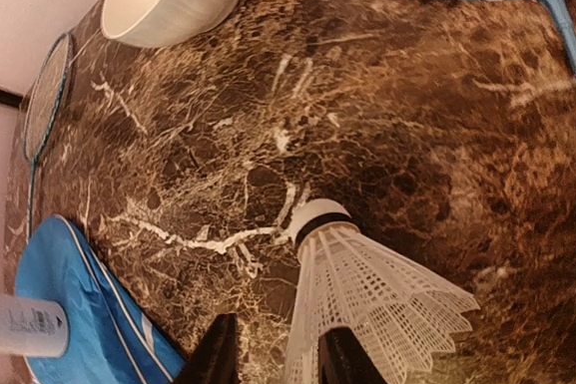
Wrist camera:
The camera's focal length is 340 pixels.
**Question:** Exercise: find the lateral displacement from the fingertips to the feathered conical shuttlecock located at (366,304). (Unit: centimetres)
**Answer:** 3.4 to the right

**Question:** How far away along the pointing direction is the feathered conical shuttlecock located at (366,304) from the gripper fingertips? (Unit: centimetres) Just the number.
**Answer:** 2.2

